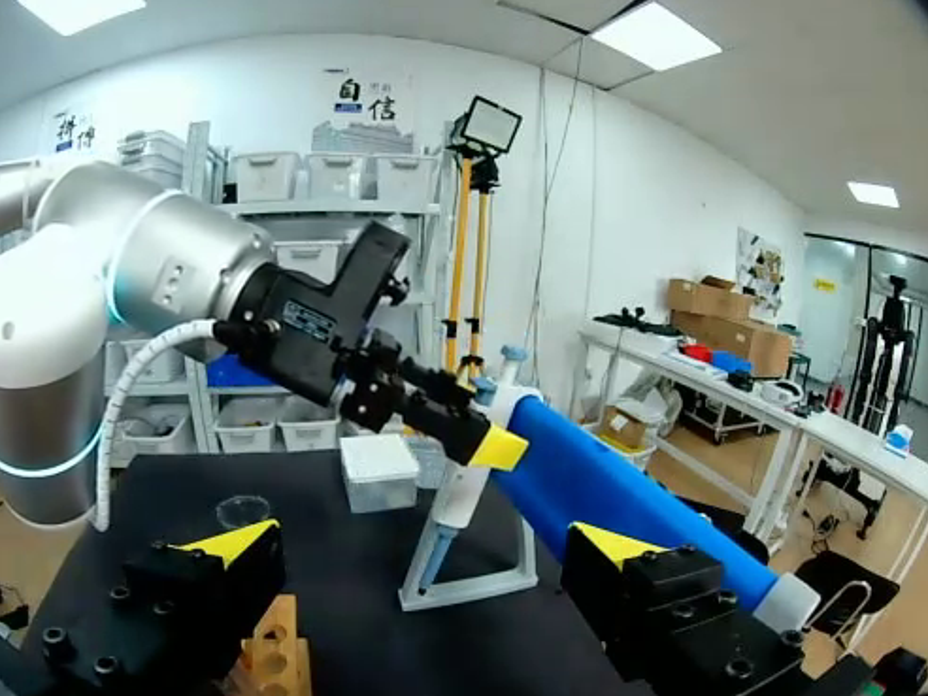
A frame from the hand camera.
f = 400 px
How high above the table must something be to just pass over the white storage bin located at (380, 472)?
2.5 in
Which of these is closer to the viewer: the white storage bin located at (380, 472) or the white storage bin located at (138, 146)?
The white storage bin located at (380, 472)
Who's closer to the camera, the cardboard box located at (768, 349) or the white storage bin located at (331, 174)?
The white storage bin
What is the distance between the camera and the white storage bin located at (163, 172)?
55.1 in
